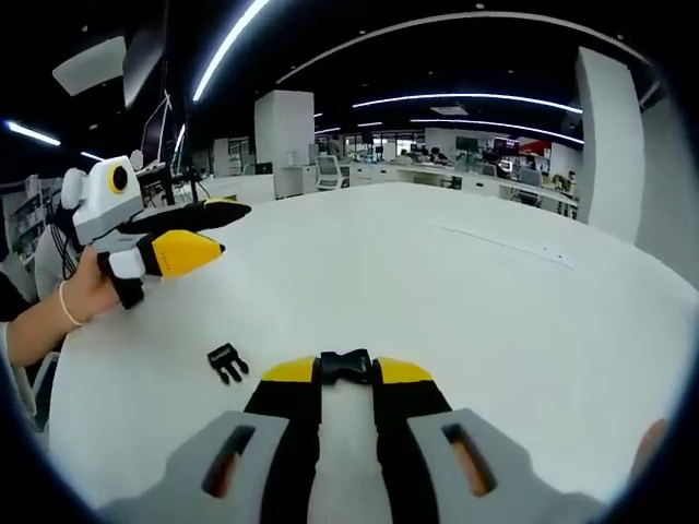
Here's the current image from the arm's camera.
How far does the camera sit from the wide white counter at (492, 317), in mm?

roughly 161 millimetres

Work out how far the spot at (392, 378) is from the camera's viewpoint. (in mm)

roughly 90 millimetres

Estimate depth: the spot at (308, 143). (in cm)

roughly 448.7 centimetres

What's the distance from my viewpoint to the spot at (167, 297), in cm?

roughly 19.3 centimetres

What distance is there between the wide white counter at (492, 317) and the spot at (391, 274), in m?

roughly 0.110 metres

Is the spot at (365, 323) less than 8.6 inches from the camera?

yes

